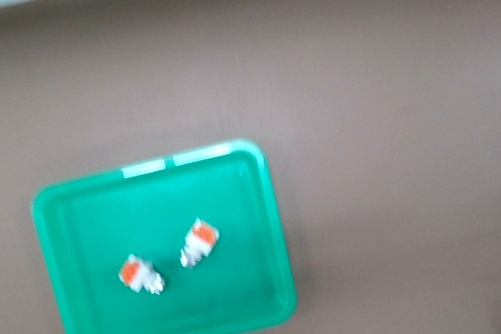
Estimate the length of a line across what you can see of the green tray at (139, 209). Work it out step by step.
True size: about 32.8 cm
Edges: (52, 281), (280, 226)
Apparent size = sqrt((280 - 52)^2 + (281 - 226)^2) = 235 px
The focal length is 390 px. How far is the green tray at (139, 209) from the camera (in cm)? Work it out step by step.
Depth = focal length * true size / apparent size = 390 * 32.8 / 235 = 54.4 cm
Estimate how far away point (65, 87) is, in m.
0.547
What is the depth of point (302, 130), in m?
0.554
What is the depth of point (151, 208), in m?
0.563
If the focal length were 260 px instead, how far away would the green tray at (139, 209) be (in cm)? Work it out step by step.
Depth = focal length * true size / apparent size = 260 * 32.8 / 235 = 36.3 cm
